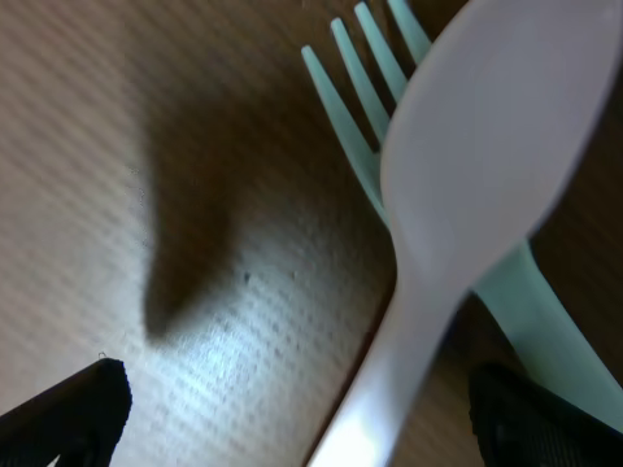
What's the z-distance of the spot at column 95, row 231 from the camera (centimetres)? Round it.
~10 cm
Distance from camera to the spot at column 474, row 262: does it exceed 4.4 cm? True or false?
true
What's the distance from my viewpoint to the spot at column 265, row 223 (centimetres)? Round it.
~9 cm
